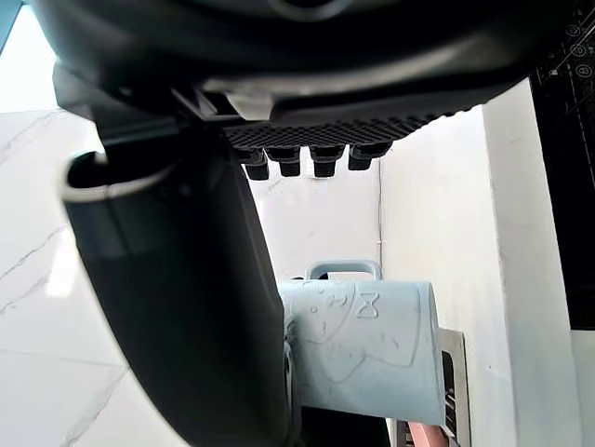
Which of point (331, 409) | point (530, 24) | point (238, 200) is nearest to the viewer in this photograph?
point (530, 24)

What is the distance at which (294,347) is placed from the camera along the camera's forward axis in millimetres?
136

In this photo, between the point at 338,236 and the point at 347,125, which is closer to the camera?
the point at 347,125

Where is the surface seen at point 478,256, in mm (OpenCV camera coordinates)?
(141, 24, 225)

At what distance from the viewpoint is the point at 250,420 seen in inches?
2.73

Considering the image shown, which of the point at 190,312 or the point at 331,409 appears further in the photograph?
the point at 331,409

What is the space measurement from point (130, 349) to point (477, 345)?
0.251 meters

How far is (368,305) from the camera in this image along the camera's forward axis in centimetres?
13.9

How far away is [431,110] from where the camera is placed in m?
0.062

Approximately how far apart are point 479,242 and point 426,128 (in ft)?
0.723

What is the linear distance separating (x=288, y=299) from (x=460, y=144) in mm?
225

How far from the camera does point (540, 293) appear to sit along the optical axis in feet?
0.601

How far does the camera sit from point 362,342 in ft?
0.420

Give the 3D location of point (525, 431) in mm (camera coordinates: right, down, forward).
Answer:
(135, 124, 166)

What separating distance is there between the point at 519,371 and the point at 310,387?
0.466ft

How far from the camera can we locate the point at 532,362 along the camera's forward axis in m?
0.174

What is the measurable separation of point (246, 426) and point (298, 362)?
0.066 metres

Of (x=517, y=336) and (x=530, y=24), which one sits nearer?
(x=530, y=24)

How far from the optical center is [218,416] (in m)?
0.065

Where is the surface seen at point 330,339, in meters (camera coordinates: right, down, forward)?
(0.013, 0.053, 0.132)

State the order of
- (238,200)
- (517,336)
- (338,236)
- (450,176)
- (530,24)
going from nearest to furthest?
(530,24), (238,200), (517,336), (450,176), (338,236)

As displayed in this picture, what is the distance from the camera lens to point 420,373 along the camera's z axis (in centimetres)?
11.9

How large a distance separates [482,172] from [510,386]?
15.2cm
